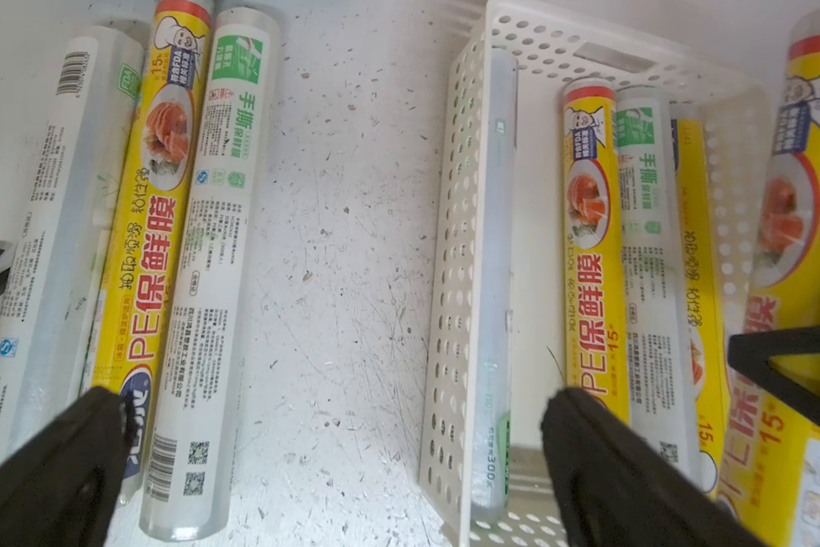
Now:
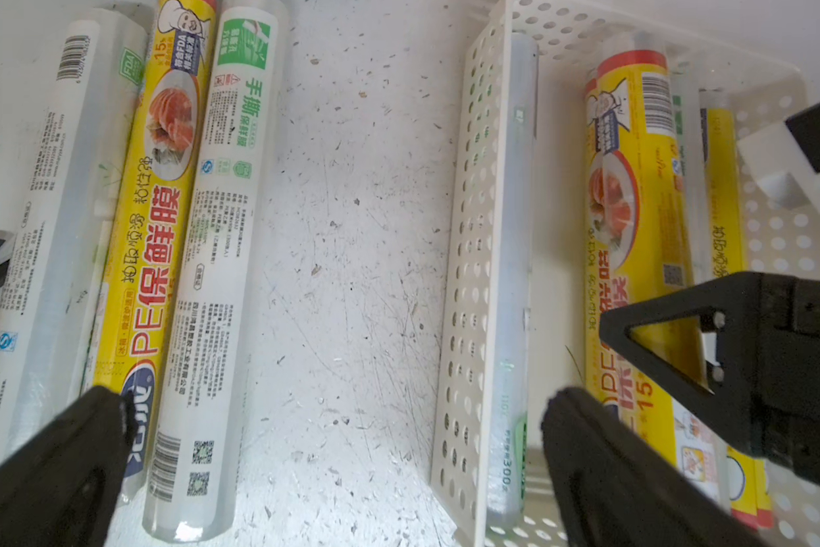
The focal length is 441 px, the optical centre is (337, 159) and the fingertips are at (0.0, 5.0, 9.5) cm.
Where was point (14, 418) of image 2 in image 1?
[14, 422]
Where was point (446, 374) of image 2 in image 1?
[433, 376]
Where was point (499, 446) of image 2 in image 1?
[483, 443]
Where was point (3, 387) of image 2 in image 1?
[4, 392]
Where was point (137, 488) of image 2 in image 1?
[135, 489]
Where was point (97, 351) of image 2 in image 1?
[95, 357]
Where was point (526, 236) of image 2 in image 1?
[508, 242]
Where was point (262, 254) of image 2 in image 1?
[255, 261]
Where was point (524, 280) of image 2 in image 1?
[506, 283]
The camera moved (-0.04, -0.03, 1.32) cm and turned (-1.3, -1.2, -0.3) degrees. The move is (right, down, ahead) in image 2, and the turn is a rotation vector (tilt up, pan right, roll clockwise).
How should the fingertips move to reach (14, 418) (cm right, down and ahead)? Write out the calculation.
Same point in image 1: (14, 422)
Lens distortion: small
With the camera's turn undone = (14, 422) rotated by (1.3, 1.2, 0.3) degrees = (31, 403)
Disparity in x = 31 - 14 = 17 px
Pixels from centre = 31 - 337 = -306 px
Depth = (focal length × move right - pixels from centre × move ahead) / disparity = (441 × (-0.04) - (-306) × 1.32) / 17 = (-17.64 - (-403.92)) / 17 = 386.28 / 17 = 22.7 cm
Right of the camera ≈ -16.7 cm
Down from the camera ≈ 12.5 cm
Offset = (right, down, depth) - fingertips = (-16.7, 12.5, 22.7) - (0.0, 5.0, 9.5) = (-16.7, 7.5, 13.2) cm
Between the fingers? no
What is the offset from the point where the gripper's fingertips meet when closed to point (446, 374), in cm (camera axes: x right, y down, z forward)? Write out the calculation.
Same point in image 1: (433, 376)
Lens distortion: small
With the camera's turn undone = (433, 376) rotated by (1.3, 1.2, 0.3) degrees = (441, 365)
Disparity in y = 365 - 374 = -9 px, too small to triangulate
Depth ≈ 29.5 cm
Right of the camera ≈ 7.3 cm
Down from the camera ≈ 13.5 cm
Offset = (right, down, depth) - fingertips = (7.3, 13.5, 29.5) - (0.0, 5.0, 9.5) = (7.3, 8.5, 20.0) cm
Between the fingers? no
